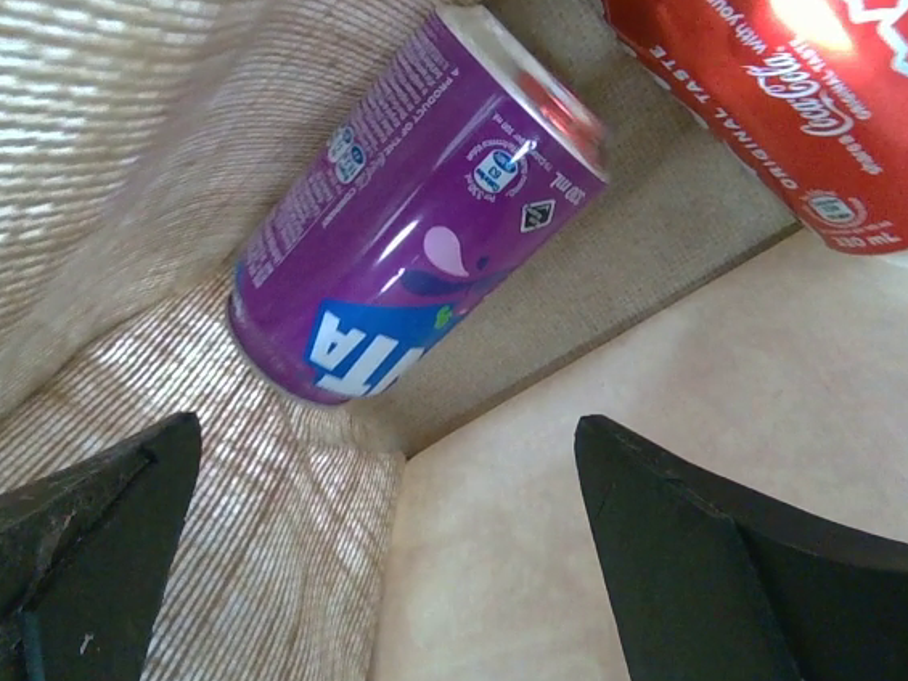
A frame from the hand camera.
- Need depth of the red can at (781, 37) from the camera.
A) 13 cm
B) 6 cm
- A
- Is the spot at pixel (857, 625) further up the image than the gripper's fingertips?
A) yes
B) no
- B
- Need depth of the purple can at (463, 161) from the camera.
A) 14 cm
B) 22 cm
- A
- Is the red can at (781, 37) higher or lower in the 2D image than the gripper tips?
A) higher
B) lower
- A
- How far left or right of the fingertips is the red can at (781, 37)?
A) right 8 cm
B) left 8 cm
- A
